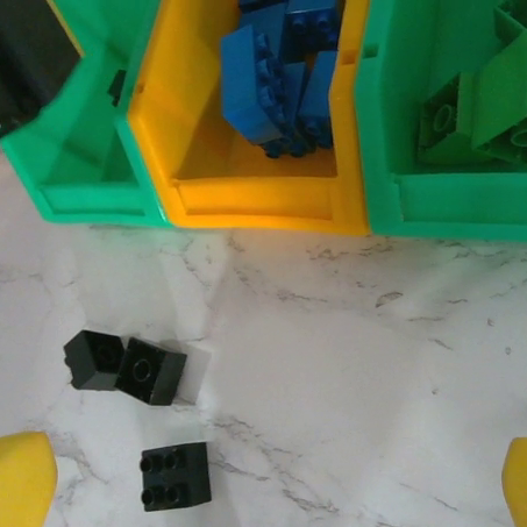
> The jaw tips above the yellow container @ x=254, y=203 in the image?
no
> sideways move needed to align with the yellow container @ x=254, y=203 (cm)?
left by 1.4
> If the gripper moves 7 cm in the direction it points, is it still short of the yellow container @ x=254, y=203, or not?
yes
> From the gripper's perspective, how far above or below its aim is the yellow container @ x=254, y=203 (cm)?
up by 1.1
